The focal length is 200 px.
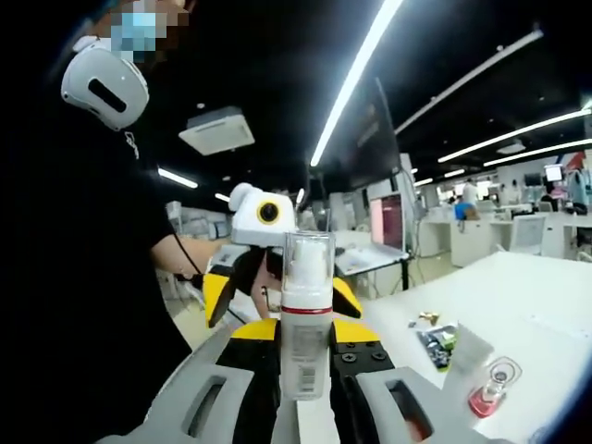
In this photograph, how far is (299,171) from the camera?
506.5 centimetres

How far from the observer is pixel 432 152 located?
4388 mm

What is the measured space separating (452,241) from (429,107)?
2.339 meters

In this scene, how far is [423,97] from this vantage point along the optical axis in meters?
2.242

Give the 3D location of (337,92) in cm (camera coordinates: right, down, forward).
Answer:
(42.0, -197.6, 225.0)

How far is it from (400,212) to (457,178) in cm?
546.6

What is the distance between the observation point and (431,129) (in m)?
3.268

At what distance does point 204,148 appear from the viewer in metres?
2.697

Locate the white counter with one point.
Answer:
(546, 305)

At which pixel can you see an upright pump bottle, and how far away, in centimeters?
(305, 324), 9.5 centimeters

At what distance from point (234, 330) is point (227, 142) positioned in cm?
316.6

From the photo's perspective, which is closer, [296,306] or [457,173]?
[296,306]

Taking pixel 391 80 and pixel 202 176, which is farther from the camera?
pixel 202 176

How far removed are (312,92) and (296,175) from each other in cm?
294.7

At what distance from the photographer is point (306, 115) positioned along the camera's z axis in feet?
9.262

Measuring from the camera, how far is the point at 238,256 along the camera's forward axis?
0.639 feet

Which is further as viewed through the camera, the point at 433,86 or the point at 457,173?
the point at 457,173

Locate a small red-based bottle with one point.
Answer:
[490,393]

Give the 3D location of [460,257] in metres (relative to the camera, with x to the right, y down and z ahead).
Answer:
(2.333, 0.409, 2.306)

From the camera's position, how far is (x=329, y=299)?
0.331ft
